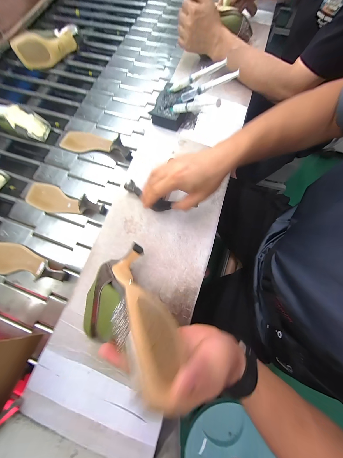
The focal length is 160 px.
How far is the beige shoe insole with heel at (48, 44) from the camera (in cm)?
59.3
